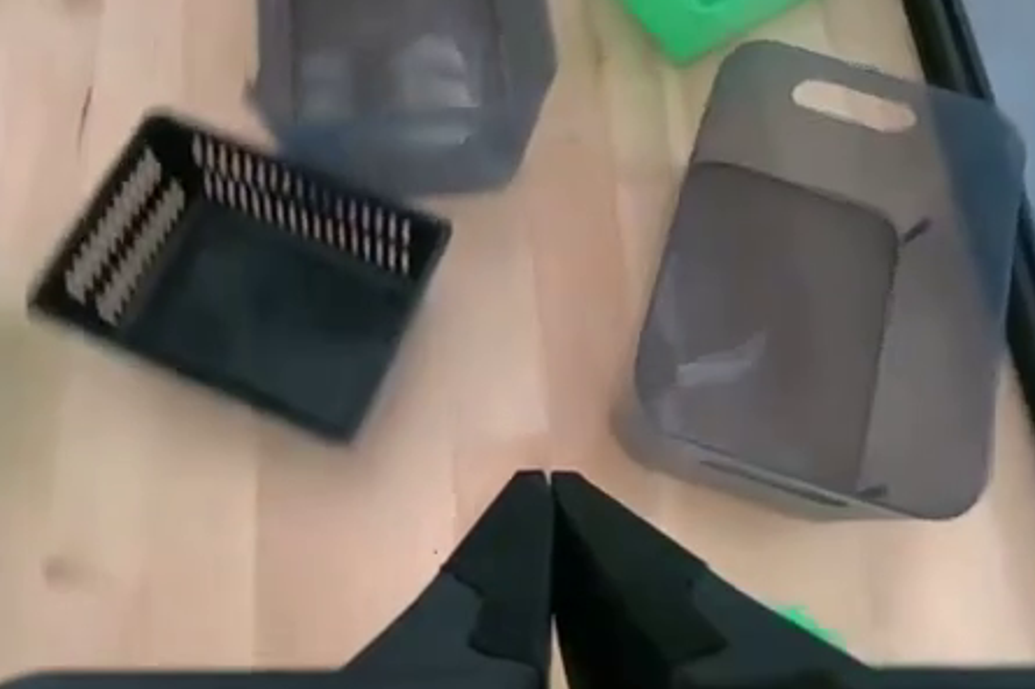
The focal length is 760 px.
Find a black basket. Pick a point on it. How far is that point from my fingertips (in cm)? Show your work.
Where the fingertips would meet: pixel (544, 506), depth ≈ 10.9 cm
Black basket: pixel (243, 273), depth ≈ 38.4 cm
Ahead = object depth − fingertip depth = 38.4 − 10.9 = 27.5 cm
Right of the fingertips ≈ -12.7 cm
Down from the fingertips ≈ -7.2 cm
Total distance = √(ahead² + right² + down²) = √(27.5² + (-12.7)² + (-7.2)²) = 31.1 cm
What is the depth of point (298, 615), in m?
0.34
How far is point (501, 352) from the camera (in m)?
0.38
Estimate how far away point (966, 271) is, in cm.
34.7
